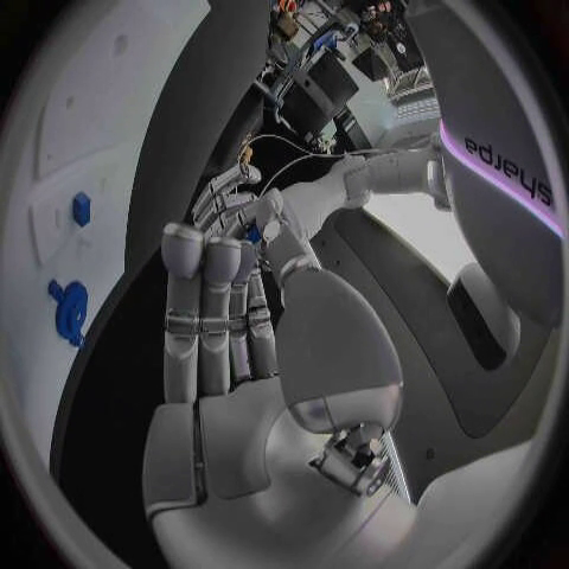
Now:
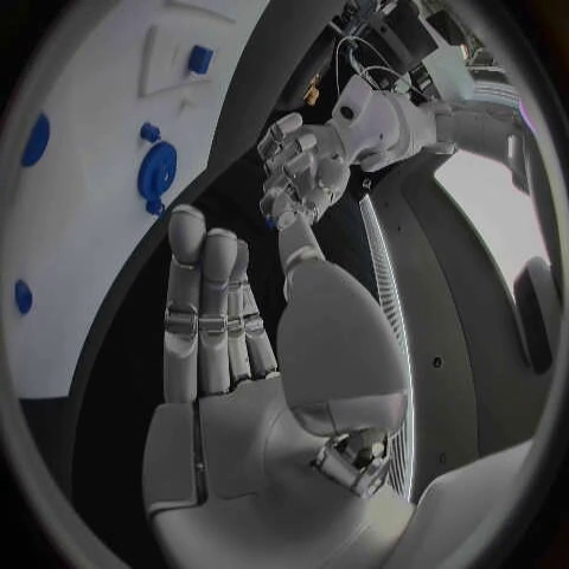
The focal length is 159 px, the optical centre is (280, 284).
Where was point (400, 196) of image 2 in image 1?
[334, 232]
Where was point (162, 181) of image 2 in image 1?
[76, 322]
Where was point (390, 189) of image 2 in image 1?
[325, 228]
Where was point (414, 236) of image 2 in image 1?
[352, 266]
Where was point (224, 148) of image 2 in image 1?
[143, 245]
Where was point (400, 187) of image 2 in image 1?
[333, 225]
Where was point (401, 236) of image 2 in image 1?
[340, 270]
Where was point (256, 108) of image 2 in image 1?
[174, 193]
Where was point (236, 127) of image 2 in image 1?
[152, 221]
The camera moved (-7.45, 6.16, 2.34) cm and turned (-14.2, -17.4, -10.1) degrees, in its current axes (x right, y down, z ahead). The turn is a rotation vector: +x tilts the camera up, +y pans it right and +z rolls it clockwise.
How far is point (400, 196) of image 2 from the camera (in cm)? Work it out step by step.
Match in image 1: (334, 232)
Lens distortion: too large to triangulate
Depth ≈ 180.5 cm
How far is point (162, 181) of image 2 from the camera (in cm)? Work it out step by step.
Match in image 1: (76, 322)
Lens distortion: too large to triangulate
Depth ≈ 14.1 cm
